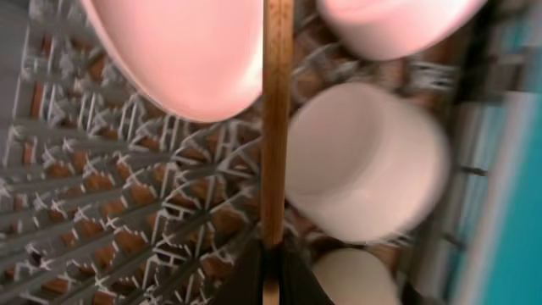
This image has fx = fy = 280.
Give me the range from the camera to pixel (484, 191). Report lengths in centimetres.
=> 17.6 cm
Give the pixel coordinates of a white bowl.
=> (365, 161)
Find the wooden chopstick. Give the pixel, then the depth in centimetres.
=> (274, 119), 7.1 cm
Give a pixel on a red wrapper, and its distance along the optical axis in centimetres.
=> not found
